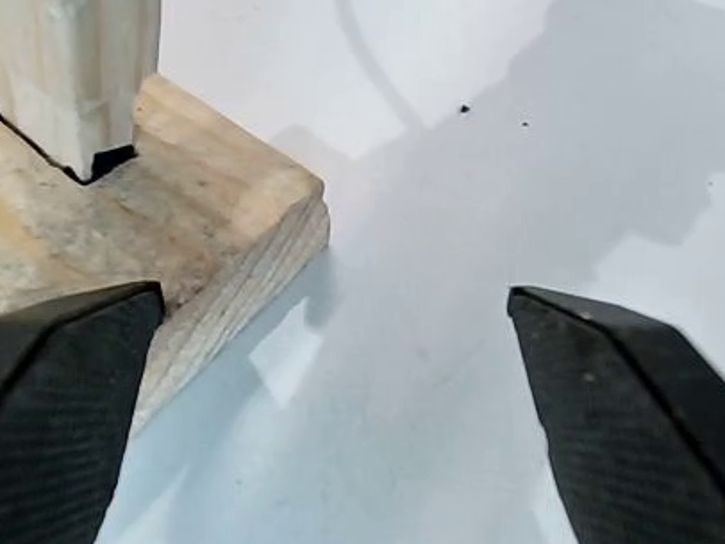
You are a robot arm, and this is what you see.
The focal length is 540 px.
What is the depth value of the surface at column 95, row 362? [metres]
around 0.07m
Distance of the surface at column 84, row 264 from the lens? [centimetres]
around 10cm
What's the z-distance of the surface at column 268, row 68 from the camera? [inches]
around 7in
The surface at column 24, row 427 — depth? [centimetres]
around 6cm
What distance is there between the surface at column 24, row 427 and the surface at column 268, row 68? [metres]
around 0.15m
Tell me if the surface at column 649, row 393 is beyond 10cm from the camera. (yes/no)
no
